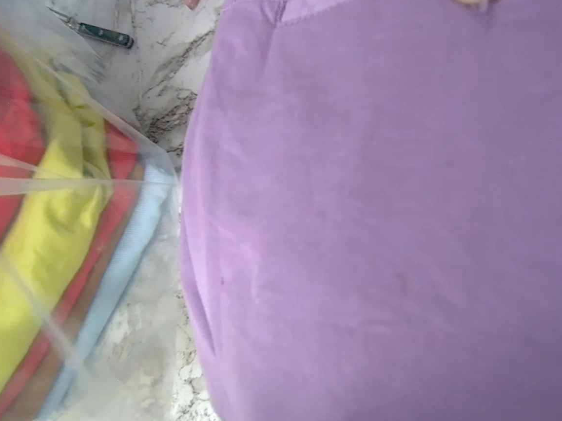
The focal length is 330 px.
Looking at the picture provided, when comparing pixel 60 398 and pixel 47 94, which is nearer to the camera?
pixel 47 94

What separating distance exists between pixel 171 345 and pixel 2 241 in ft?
0.413

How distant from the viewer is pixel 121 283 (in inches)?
11.14

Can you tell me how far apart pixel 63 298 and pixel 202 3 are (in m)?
0.267

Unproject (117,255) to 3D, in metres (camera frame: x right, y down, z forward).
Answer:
(-0.131, 0.034, 0.259)

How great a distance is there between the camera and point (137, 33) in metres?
0.365

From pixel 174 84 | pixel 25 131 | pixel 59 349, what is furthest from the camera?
pixel 174 84

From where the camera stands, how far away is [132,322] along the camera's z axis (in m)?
0.272

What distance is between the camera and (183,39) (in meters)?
0.316

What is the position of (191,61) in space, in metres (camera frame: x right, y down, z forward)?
(-0.081, -0.125, 0.302)

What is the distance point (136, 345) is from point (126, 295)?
0.044 metres

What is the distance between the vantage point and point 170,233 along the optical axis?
0.267 m

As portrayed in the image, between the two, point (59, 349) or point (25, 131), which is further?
point (59, 349)

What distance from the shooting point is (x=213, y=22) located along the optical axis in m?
0.296

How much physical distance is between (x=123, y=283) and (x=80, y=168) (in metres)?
0.117

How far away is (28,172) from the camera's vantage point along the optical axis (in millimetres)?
192

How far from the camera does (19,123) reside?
0.620 feet
